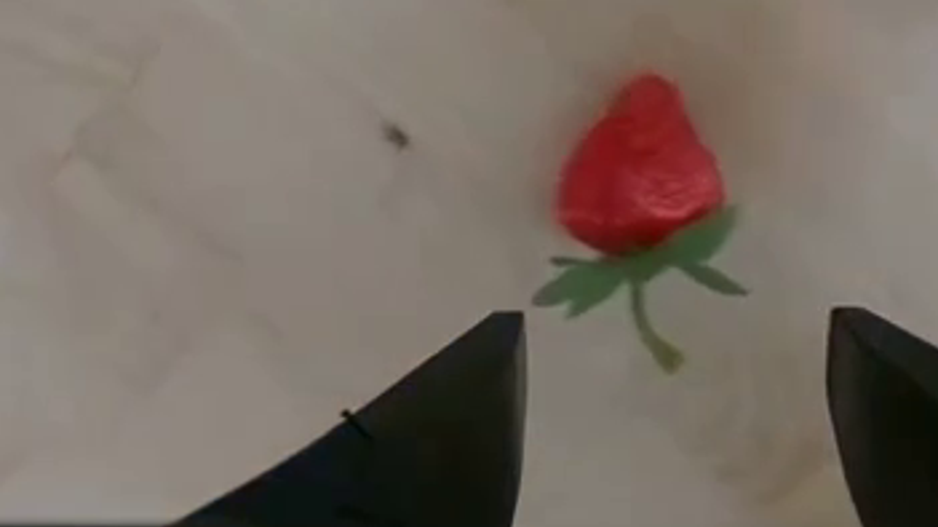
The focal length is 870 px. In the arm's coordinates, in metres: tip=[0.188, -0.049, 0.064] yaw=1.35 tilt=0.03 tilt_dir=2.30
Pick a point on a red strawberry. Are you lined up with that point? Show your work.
Red strawberry: pixel (637, 172)
Where the gripper would land: (646, 202)
Gap right in the image ≈ -0.001 m
Gap up in the image ≈ 0.005 m
Image right, in the arm's axes = (cos(yaw), sin(yaw)) = (cos(1.35), sin(1.35)) = (0.219, 0.976)
Image up, in the arm's axes = (-sin(yaw), cos(yaw)) = (-0.976, 0.219)
Move = gap right × image right + gap up × image up = -0.001 × (0.219, 0.976) + 0.005 × (-0.976, 0.219) = (-0.005, 0.000) m
Goal = tip + move = (0.188, -0.049) + (-0.005, 0.000) = (0.183, -0.049) m
Distance to move = √((-0.005)² + 0.000²) = 0.005 m
Lined up (within 0.02 m)? 0.005 < 0.02, so yes
